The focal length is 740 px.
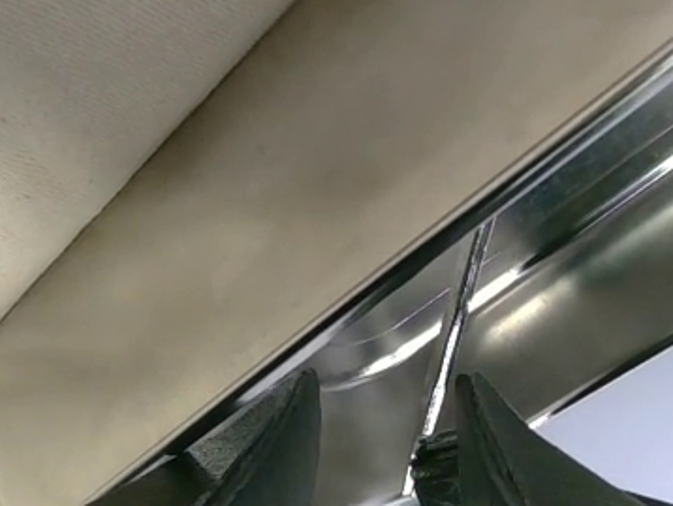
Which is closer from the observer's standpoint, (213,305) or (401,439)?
(213,305)

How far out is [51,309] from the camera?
0.128 m

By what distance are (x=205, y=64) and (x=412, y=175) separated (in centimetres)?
3.8

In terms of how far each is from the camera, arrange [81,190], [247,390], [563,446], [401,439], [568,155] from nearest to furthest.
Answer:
[568,155] < [247,390] < [81,190] < [401,439] < [563,446]

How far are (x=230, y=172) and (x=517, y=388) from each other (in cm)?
15.9

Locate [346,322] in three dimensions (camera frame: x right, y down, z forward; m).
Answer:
(0.001, 0.008, 0.087)

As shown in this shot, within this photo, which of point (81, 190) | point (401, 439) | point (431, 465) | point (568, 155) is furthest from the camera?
point (401, 439)

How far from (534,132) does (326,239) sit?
0.028m

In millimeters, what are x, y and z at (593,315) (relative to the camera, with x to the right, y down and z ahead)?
(80, 19, 222)

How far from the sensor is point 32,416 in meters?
0.124

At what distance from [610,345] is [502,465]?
14.1cm

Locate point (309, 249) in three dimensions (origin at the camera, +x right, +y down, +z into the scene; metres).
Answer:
(-0.003, 0.000, 0.090)

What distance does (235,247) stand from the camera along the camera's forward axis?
0.328 feet

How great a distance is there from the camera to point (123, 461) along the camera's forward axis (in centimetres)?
10.5

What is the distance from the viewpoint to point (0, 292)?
0.129m

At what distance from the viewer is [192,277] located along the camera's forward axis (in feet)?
0.343

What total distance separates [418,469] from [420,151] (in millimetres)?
91

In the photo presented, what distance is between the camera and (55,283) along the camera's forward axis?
12.9cm

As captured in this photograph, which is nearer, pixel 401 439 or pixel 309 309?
pixel 309 309

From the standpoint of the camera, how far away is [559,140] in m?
0.071

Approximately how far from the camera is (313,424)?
0.439ft

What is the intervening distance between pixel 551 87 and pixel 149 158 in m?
0.066

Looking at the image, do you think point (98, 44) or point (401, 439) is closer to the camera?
point (98, 44)
